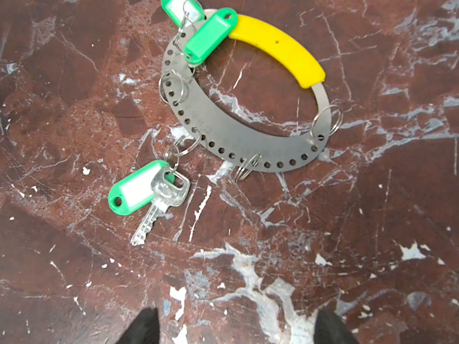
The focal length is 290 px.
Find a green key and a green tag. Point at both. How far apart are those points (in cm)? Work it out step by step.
Green key: pixel (222, 23), depth: about 20.9 cm
Green tag: pixel (131, 193), depth: about 19.5 cm
Difference across the image: about 12.9 cm
Depth difference = 20.9 - 19.5 = 1.4 cm
Straight-line distance = sqrt(difference across the image^2 + depth difference^2) = sqrt(12.9^2 + 1.4^2) = 13.0 cm
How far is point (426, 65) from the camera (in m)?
0.186
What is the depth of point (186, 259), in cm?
18.3
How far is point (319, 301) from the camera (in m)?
0.164
